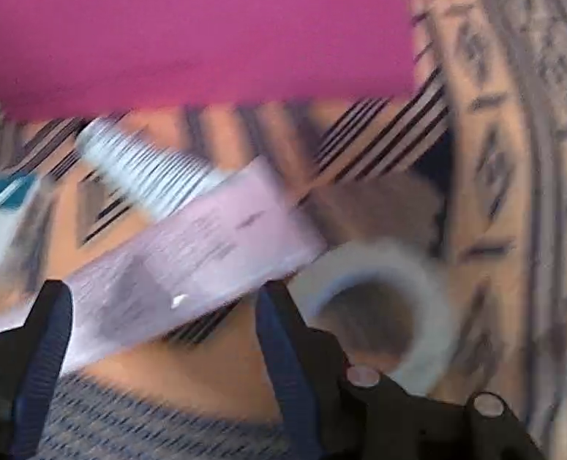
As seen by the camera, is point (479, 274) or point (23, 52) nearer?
point (479, 274)

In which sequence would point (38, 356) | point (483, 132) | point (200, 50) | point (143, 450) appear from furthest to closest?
point (200, 50) > point (483, 132) > point (143, 450) > point (38, 356)

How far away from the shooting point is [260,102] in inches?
8.60

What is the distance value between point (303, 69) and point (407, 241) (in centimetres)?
8.8

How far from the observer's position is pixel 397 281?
0.144m

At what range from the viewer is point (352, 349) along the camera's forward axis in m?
0.143

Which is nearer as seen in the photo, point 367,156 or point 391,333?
point 391,333

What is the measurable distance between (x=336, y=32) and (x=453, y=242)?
0.091 meters

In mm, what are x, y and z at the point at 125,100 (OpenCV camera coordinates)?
(-89, -74, 238)

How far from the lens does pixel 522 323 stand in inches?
5.04

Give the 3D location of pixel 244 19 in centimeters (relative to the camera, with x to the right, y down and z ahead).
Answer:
(-1.3, -8.5, 16.9)

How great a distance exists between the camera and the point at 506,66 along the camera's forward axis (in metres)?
0.180

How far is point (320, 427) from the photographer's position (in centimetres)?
7.7

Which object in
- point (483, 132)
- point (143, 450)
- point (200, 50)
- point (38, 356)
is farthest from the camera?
point (200, 50)

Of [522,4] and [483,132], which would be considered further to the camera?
[522,4]

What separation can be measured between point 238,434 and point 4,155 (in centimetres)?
25.4

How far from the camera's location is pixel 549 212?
0.468ft

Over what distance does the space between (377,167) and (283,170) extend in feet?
0.133

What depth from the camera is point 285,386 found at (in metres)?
0.095

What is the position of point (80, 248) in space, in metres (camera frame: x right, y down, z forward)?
(-0.097, 0.010, 0.202)

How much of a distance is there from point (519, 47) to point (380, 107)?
3.10 inches

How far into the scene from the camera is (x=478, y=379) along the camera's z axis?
0.401 ft
